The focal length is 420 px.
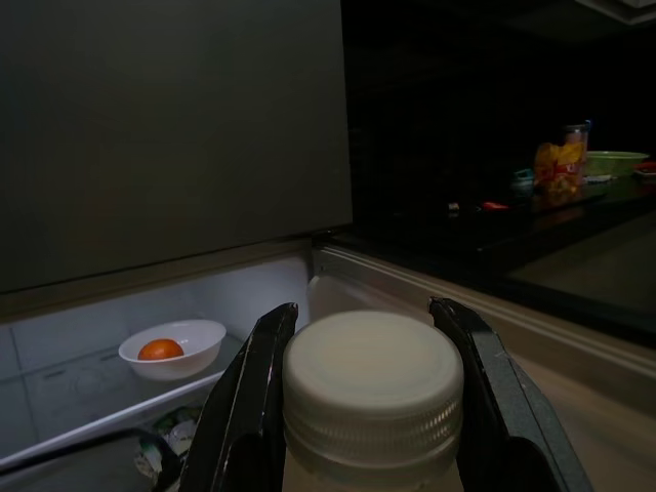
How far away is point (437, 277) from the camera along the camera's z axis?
0.356 m

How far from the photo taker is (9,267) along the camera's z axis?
13.13 inches

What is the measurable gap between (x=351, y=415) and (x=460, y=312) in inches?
1.51

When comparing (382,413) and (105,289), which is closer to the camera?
(382,413)

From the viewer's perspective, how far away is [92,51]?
0.363m

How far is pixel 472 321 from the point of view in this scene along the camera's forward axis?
0.088m

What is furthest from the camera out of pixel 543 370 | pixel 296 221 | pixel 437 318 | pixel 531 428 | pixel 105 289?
pixel 296 221

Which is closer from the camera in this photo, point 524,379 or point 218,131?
point 524,379

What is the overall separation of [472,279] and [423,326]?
258mm

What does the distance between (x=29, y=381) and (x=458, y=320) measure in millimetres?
739

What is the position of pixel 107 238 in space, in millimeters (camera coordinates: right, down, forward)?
(-203, -1, 378)

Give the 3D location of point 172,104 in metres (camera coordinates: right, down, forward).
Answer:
(-0.154, -0.133, 0.409)

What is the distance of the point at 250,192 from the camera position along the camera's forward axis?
0.474 meters

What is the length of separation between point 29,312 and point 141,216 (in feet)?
0.404

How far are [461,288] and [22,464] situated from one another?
56.9 cm

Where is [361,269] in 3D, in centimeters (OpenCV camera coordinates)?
(3.3, 3.1, 43.9)

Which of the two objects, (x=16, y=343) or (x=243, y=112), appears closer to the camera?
(x=243, y=112)

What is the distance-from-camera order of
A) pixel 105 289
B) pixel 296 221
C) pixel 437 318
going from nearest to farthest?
pixel 437 318 → pixel 105 289 → pixel 296 221

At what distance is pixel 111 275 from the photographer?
391mm

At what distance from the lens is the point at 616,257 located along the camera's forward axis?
1007 mm

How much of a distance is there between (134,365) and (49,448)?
0.133 metres

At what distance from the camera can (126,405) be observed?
65.2 centimetres

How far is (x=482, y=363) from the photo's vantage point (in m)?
0.077
